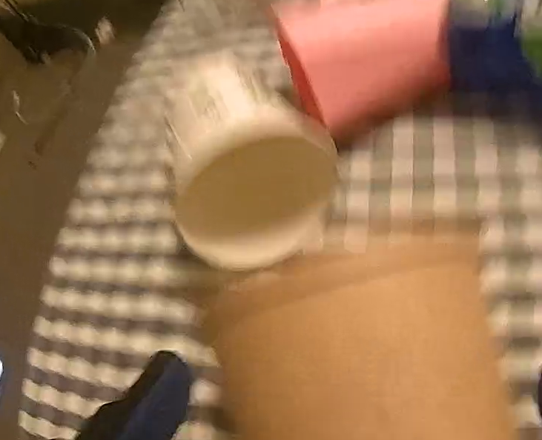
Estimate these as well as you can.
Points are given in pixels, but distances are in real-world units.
<question>Kindly provide the distance between pixel (99, 78) and pixel (110, 273).</question>
<answer>~616 mm</answer>
<question>Is pixel (356, 164) out past 400 mm from the camera?</question>
<answer>no</answer>
<question>What depth does the camera see pixel (44, 142) at?</question>
<answer>~713 mm</answer>
<question>Pixel (483, 240) farther than pixel (265, 394) by?</question>
<answer>~73 mm</answer>
<question>Tell me: pixel (99, 78) or pixel (367, 309), which is nearer the camera?</question>
<answer>pixel (367, 309)</answer>
